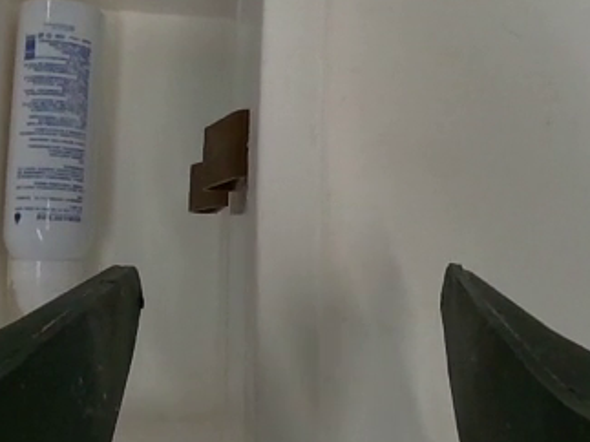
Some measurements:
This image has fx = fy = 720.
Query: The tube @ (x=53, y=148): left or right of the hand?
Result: left
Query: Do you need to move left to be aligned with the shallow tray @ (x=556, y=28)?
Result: no
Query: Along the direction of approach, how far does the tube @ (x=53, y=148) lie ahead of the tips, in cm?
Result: 15.7 centimetres
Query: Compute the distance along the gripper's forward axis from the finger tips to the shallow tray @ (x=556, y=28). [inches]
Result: 3.2 inches
